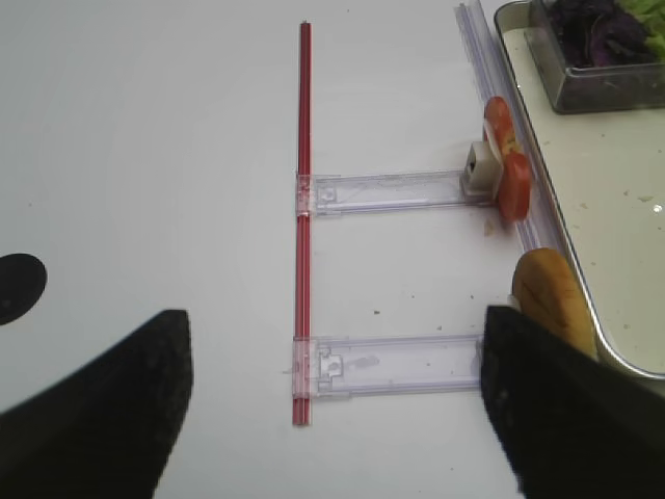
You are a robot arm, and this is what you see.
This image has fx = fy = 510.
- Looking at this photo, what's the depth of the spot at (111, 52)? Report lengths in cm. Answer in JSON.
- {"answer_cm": 52.5}
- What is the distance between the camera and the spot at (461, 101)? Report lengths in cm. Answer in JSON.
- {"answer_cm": 45.6}
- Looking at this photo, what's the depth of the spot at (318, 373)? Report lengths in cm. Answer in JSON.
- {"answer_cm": 32.8}
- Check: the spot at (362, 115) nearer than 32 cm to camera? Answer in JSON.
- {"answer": false}
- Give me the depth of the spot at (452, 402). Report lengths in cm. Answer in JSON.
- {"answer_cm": 31.3}
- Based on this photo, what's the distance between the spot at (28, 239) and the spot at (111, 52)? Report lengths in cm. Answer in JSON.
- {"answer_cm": 22.5}
